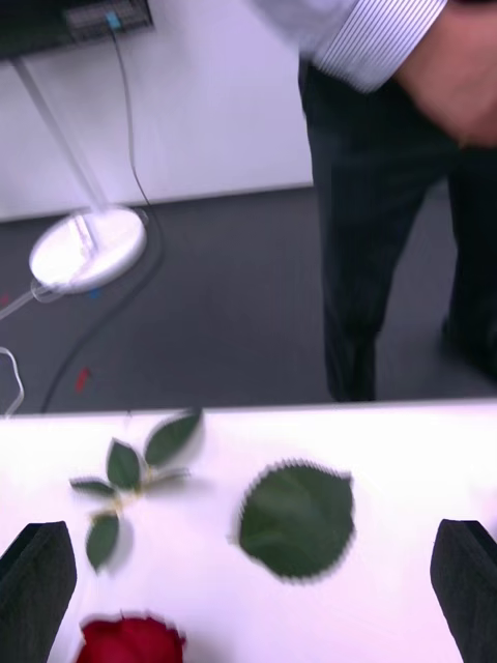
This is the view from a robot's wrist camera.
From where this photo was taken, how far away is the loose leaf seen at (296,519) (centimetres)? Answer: Roughly 31.7 centimetres
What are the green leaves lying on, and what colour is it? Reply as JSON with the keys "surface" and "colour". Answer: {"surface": "table", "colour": "white"}
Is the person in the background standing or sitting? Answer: Standing
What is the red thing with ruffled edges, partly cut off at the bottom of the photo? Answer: A red rose bloom
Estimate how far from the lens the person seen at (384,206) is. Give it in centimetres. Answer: Roughly 59.3 centimetres
